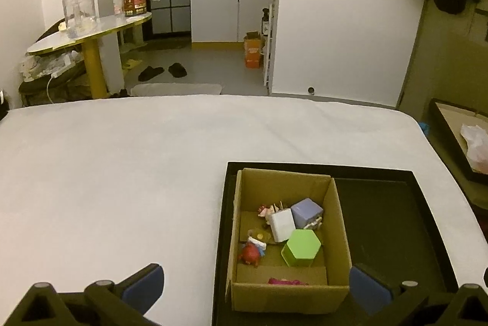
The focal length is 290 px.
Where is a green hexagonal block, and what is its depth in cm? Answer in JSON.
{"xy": [300, 247], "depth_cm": 39.5}
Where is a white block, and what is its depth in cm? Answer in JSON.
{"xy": [282, 226], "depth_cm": 43.4}
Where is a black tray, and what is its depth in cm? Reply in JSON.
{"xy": [429, 218], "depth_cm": 48.4}
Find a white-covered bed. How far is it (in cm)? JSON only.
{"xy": [106, 172], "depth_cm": 56.7}
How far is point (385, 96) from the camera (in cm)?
172.7
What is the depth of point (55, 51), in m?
1.190
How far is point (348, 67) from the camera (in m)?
1.596
